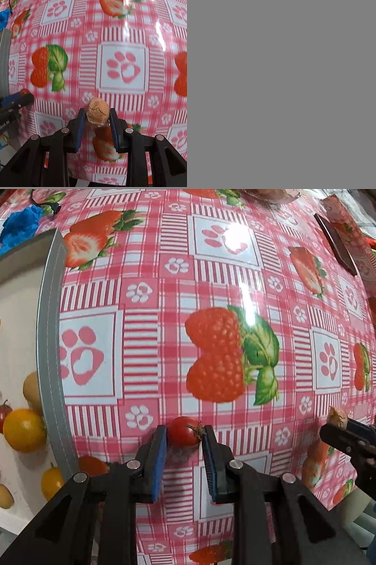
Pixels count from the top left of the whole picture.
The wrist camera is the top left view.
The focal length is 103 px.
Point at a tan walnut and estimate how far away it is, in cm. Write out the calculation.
Position in the image: (97, 112)
Opposite edges: (95, 125), (101, 98)
Apparent size = sqrt((101 - 95)^2 + (125 - 98)^2) = 28 px
Real size: about 3.2 cm
Depth = focal length * real size / apparent size = 103 * 3.2 / 28 = 11.8 cm
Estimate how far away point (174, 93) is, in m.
0.125
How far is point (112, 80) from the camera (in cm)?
14.0
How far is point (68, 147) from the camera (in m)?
0.065
